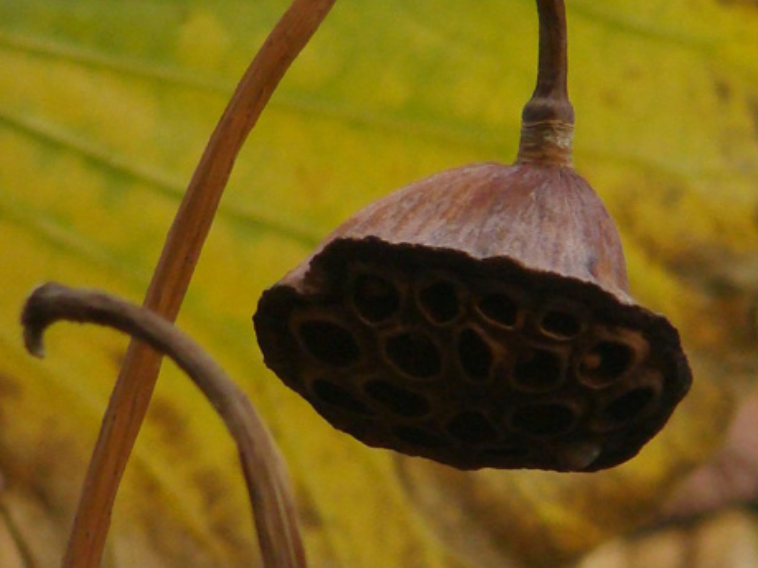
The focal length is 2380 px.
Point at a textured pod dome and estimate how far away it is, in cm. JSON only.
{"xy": [478, 326], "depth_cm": 50.6}
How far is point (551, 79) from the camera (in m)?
0.545
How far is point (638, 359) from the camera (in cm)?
49.9
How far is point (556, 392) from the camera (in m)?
0.512
